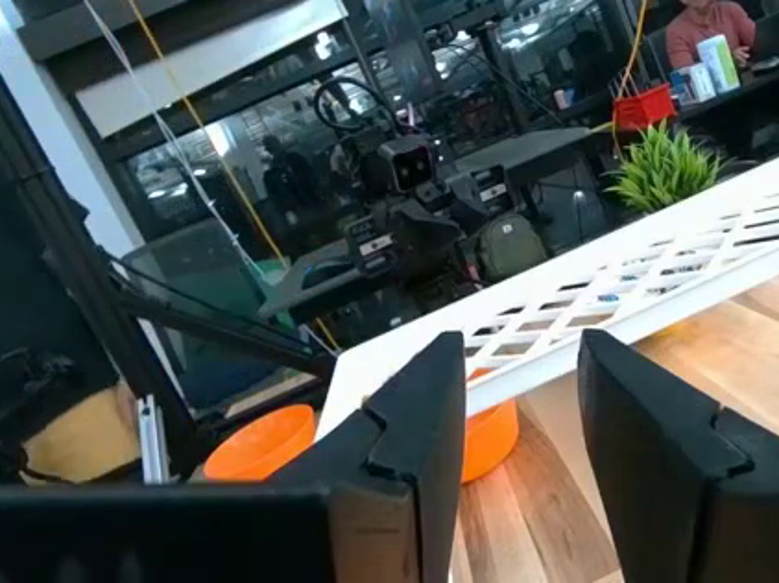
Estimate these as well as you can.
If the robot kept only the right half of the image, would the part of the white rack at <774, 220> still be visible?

Yes.

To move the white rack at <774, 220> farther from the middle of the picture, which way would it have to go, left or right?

Right.

